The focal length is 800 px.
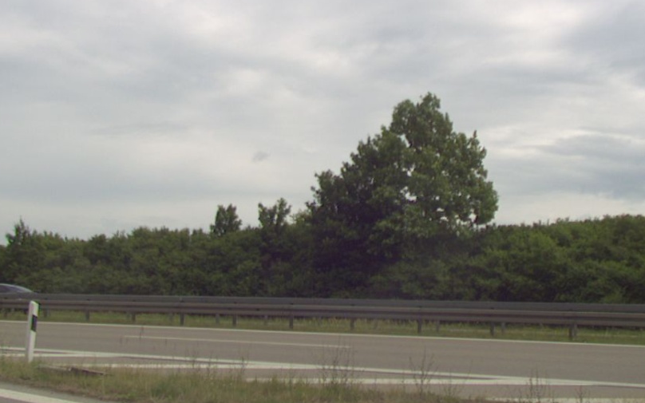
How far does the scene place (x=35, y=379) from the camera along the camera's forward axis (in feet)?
35.0

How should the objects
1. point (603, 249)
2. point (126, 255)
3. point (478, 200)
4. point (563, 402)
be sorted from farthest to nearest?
point (126, 255), point (478, 200), point (603, 249), point (563, 402)

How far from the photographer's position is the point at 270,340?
19169 millimetres

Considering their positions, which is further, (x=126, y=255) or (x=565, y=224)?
(x=126, y=255)

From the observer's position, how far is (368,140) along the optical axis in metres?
46.7

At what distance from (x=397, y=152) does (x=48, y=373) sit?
33.7 m

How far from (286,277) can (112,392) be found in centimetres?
3696

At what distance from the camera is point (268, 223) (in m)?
50.0

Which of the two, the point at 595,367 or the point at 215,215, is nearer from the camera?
the point at 595,367

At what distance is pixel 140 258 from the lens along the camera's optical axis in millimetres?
52070

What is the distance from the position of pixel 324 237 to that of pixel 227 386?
36796 millimetres

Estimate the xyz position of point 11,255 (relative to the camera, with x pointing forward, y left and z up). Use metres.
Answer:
(56.08, 22.09, -3.75)

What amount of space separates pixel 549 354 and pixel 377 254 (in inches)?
1081

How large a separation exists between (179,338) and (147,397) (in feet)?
34.6

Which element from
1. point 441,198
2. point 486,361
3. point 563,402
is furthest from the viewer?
point 441,198

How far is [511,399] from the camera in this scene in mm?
8978

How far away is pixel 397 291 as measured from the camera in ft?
140

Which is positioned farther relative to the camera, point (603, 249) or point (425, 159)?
point (425, 159)

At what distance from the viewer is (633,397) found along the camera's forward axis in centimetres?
950

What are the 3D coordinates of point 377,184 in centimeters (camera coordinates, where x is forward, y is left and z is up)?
(4365, -301, 87)

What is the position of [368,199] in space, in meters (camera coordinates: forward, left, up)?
(44.57, -2.53, 0.07)

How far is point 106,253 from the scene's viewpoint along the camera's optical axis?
2149 inches

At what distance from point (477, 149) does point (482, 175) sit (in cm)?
176
